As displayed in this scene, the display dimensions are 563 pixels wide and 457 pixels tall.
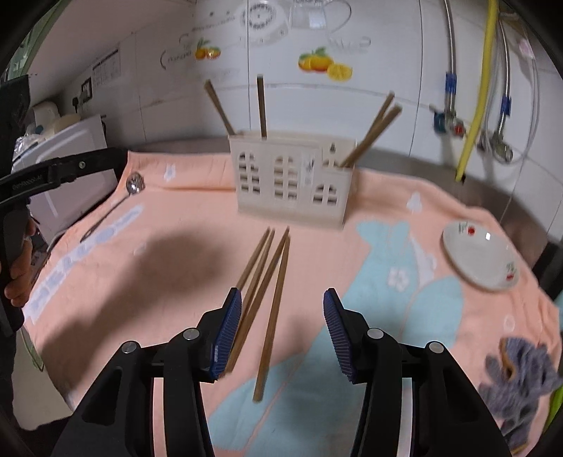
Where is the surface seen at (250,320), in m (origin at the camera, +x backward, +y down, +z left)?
(-0.223, 0.088, 0.033)

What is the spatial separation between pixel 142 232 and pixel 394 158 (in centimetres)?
49.3

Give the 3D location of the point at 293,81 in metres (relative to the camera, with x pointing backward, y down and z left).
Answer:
(-0.325, -0.294, -0.023)

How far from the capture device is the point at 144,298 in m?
0.238

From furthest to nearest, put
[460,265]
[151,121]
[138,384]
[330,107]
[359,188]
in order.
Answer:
[151,121] > [359,188] > [330,107] > [460,265] > [138,384]

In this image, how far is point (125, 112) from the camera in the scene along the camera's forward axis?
1.399 ft

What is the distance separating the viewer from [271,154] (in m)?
0.293

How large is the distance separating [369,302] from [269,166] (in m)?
0.233

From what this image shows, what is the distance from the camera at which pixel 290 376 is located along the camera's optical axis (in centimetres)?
17.6

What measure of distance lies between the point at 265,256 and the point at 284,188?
0.108 meters

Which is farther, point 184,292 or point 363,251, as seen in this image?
point 363,251

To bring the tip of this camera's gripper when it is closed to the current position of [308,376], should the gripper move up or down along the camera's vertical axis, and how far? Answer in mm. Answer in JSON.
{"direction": "down", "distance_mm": 95}

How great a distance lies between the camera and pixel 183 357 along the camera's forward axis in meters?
0.061

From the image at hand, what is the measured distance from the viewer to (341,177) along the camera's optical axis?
0.292m

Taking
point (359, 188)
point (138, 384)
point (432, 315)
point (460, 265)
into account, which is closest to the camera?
point (138, 384)

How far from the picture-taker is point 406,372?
6.1 centimetres

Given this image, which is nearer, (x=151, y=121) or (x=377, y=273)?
(x=377, y=273)

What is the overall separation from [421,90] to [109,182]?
79.3 centimetres

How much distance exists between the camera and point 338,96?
12.79 inches

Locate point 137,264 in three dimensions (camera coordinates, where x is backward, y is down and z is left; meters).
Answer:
(-0.285, 0.040, 0.225)

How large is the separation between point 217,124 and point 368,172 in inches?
13.12

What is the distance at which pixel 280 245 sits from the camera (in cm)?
32.0

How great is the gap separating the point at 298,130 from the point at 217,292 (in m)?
0.330

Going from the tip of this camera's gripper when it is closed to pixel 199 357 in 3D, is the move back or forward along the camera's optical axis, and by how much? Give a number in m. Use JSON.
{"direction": "back", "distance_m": 0.063}

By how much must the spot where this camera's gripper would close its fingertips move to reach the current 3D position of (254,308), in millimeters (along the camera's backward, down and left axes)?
(-105, 42, 31)

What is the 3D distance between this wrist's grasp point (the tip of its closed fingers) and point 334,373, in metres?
0.116

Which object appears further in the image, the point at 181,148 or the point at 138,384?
the point at 181,148
